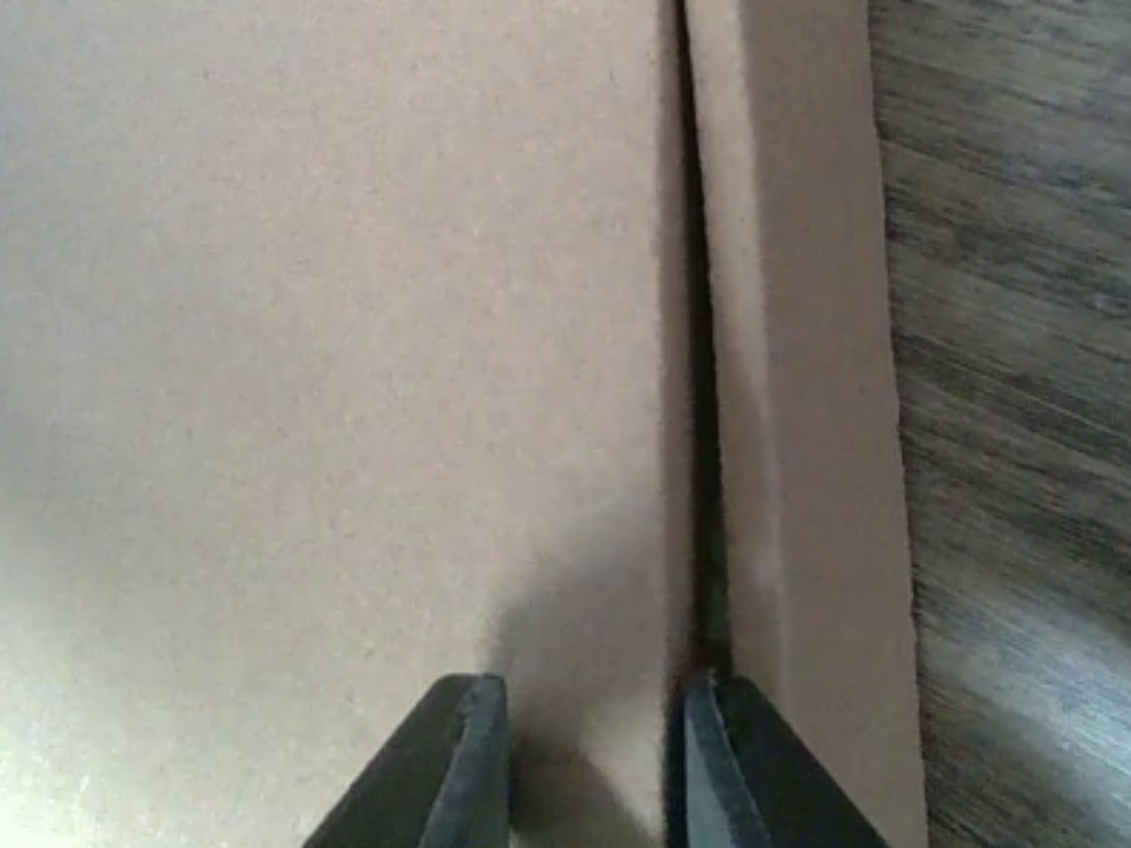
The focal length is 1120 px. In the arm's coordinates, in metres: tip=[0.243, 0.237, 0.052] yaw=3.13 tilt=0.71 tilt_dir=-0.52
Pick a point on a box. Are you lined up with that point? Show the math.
Box: pixel (259, 247)
Spot straight below the gripper: (594, 738)
Offset right in the image ≈ -0.042 m
Offset up in the image ≈ 0.042 m
Image right, in the arm's axes = (cos(yaw), sin(yaw)) = (cos(3.13), sin(3.13)) = (-1.000, 0.012)
Image up, in the arm's axes = (-sin(yaw), cos(yaw)) = (-0.012, -1.000)
Move = offset right * image right + offset up * image up = -0.042 * (-1.000, 0.012) + 0.042 * (-0.012, -1.000) = (0.041, -0.043) m
New position = tip + move = (0.243, 0.237) + (0.041, -0.043) = (0.284, 0.194) m
Length of the move = sqrt(0.041^2 + (-0.043)^2) = 0.059 m
Lined up (within 0.02 m)? 0.059 >= 0.02, so no
